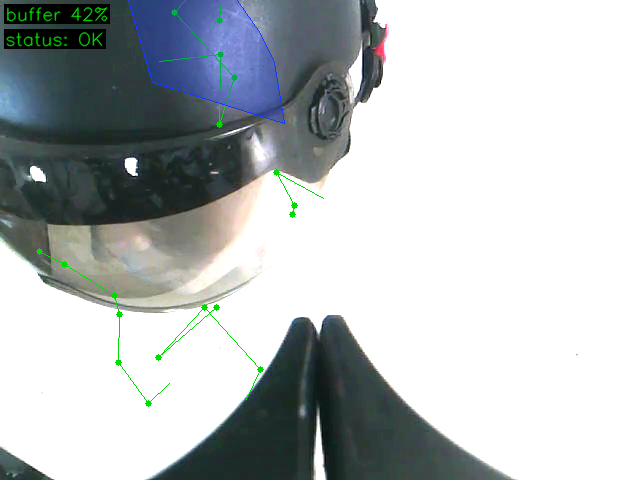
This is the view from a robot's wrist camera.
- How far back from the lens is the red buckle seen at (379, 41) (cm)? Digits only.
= 33.5
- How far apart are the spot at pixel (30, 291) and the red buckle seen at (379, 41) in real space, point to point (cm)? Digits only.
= 52.0
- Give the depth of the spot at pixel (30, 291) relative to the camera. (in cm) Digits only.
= 60.6
